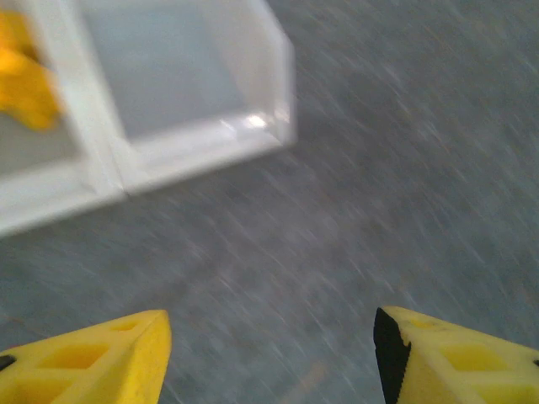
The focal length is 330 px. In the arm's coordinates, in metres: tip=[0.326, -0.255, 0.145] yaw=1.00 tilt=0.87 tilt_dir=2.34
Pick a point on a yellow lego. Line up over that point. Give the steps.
Yellow lego: at (27, 98)
Where the gripper would land: (220, 331)
Gap right in the picture ≈ -0.128 m
Gap up in the picture ≈ 0.133 m
Picture right, in the arm's axes = (cos(yaw), sin(yaw)) = (cos(1.00), sin(1.00)) = (0.540, 0.841)
Picture up, in the arm's axes = (-sin(yaw), cos(yaw)) = (-0.841, 0.540)
Move = gap right × picture right + gap up × picture up = -0.128 × (0.540, 0.841) + 0.133 × (-0.841, 0.540) = (-0.181, -0.036) m
New position = tip + move = (0.326, -0.255) + (-0.181, -0.036) = (0.145, -0.291) m
Distance to move = √((-0.181)² + (-0.036)²) = 0.185 m
Lined up before moving (within 0.02 m)? 0.185 ≥ 0.02, so no
